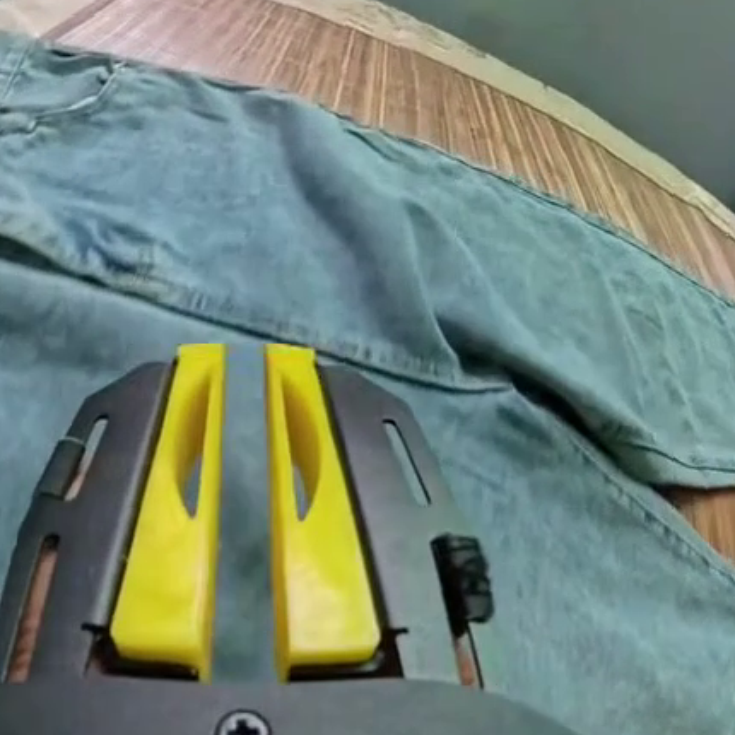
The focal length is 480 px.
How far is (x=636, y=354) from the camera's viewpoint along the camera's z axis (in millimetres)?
429

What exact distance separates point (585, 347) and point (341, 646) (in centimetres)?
38.8

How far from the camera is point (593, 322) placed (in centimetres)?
42.5

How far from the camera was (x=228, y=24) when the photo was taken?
1.585ft

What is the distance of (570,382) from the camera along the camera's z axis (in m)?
0.310

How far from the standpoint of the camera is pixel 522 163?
21.66 inches

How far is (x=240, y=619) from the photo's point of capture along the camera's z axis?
0.184m

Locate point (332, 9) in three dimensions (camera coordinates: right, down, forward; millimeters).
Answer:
(-23, -552, 631)

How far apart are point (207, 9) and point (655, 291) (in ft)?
2.090

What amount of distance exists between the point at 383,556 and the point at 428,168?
427mm

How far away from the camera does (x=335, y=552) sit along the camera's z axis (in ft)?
0.248

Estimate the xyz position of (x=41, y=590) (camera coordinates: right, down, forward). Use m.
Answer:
(-0.048, 0.035, 0.057)

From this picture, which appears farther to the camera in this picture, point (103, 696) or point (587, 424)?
point (587, 424)

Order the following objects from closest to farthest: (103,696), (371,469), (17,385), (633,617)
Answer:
1. (103,696)
2. (371,469)
3. (17,385)
4. (633,617)

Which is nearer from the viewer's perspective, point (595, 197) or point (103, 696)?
point (103, 696)

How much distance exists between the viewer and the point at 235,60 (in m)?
0.439

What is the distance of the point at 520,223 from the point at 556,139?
305 millimetres

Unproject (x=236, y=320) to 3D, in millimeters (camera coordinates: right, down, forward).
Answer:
(-70, -26, 252)

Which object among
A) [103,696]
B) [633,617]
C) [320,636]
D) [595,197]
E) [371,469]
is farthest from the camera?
[595,197]

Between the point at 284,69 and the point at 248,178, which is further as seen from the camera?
the point at 284,69

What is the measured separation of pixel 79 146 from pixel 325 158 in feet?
0.642

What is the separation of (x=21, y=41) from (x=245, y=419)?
400mm

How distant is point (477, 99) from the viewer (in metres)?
0.618
